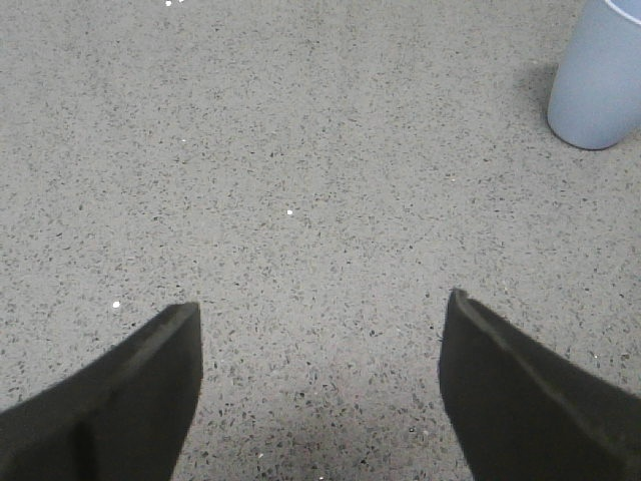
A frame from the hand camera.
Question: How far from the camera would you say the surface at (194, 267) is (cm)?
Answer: approx. 29.4 cm

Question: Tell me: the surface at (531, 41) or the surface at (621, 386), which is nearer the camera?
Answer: the surface at (621, 386)

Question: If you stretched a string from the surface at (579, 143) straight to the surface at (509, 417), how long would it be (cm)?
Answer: approx. 31.9 cm

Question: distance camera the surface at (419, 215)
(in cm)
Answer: approx. 31.9 cm

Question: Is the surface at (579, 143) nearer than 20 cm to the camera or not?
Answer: no

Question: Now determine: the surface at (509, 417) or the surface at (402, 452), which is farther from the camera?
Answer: the surface at (402, 452)

